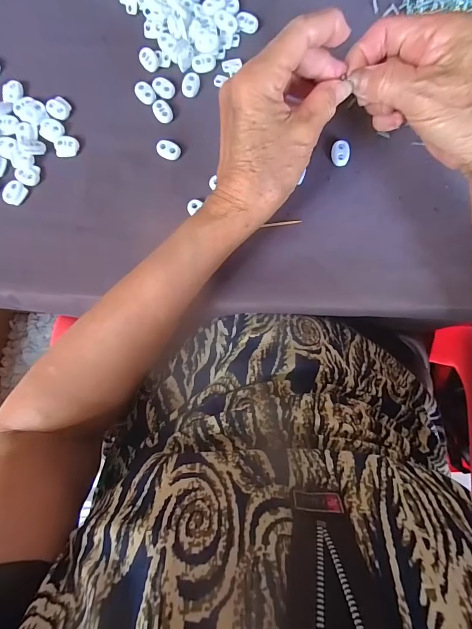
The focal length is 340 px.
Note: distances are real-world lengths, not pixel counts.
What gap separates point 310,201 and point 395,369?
174 mm

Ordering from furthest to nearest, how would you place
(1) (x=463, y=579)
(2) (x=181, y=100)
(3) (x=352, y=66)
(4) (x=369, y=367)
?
(2) (x=181, y=100), (4) (x=369, y=367), (3) (x=352, y=66), (1) (x=463, y=579)

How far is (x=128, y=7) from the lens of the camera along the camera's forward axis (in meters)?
0.328

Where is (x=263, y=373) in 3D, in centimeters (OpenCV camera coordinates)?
(2.1, 4.5, 25.9)

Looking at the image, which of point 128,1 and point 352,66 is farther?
point 128,1

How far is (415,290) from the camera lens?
296mm

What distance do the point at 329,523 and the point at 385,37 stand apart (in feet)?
0.986

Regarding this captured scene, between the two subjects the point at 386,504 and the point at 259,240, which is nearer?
the point at 386,504

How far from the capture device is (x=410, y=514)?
17.3 cm

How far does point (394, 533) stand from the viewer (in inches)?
6.43

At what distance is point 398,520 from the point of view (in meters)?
0.170

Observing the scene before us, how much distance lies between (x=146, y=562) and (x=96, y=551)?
32 millimetres

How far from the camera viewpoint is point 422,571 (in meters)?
0.148

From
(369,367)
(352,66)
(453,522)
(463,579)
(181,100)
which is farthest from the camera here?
(181,100)

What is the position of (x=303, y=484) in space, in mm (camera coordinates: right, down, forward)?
(37, 93, 186)

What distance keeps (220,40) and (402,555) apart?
0.411m

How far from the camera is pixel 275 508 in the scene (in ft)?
0.575

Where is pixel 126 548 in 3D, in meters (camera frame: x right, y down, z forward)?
(-0.051, 0.108, 0.157)

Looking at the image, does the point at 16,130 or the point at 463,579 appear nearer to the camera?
the point at 463,579

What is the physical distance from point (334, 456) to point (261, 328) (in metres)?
0.125

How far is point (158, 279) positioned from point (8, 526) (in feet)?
0.530

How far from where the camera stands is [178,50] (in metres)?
0.318

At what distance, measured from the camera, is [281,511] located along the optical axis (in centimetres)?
17.4
